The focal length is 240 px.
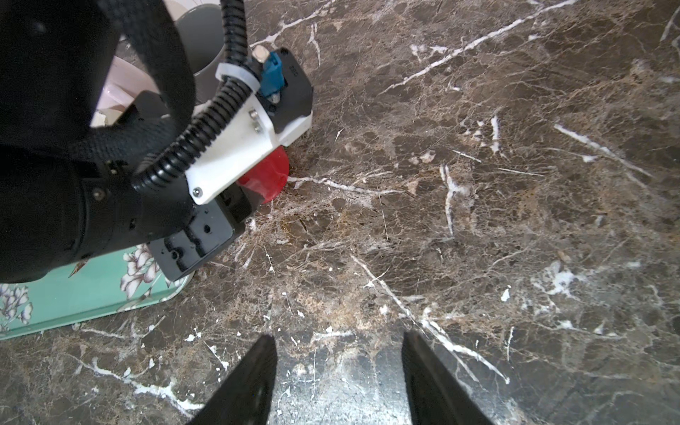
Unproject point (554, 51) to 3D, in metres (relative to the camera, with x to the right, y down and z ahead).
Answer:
(0.229, -0.159, 0.254)

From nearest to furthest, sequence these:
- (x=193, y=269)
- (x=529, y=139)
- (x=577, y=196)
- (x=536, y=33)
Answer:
(x=193, y=269)
(x=577, y=196)
(x=529, y=139)
(x=536, y=33)

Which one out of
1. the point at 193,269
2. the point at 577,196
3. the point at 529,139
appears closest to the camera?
the point at 193,269

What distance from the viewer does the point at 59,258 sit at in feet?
0.314

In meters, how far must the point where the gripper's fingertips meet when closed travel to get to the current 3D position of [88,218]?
0.115

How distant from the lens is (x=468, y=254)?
235 millimetres

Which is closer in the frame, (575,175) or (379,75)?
(575,175)

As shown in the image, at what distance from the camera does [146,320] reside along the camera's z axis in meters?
0.312

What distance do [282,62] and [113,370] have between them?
415mm

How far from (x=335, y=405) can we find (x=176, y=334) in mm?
212

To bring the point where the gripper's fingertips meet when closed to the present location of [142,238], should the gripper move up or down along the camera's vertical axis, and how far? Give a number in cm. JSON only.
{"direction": "up", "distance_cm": 3.6}

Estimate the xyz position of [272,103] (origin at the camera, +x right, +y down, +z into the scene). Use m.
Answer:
(-0.041, -0.061, 0.145)

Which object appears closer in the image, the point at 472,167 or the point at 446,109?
the point at 472,167

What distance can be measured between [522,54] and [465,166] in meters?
0.135

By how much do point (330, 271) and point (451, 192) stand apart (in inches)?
5.98

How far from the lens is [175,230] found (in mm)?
150

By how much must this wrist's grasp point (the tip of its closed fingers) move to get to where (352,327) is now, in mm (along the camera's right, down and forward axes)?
(15, 64, 153)

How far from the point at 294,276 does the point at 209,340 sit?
0.419 feet

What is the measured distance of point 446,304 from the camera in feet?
0.757

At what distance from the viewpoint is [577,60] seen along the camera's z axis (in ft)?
0.808

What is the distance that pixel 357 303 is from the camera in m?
0.251

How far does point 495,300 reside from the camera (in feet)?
0.726

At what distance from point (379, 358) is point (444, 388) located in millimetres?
194

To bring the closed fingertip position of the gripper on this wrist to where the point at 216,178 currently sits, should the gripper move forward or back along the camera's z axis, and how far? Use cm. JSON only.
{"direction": "forward", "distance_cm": 5.0}

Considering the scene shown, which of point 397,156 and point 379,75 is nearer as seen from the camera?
point 397,156

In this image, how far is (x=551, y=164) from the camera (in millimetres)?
233

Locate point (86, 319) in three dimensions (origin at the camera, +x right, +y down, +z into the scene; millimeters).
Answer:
(-335, 136, 313)
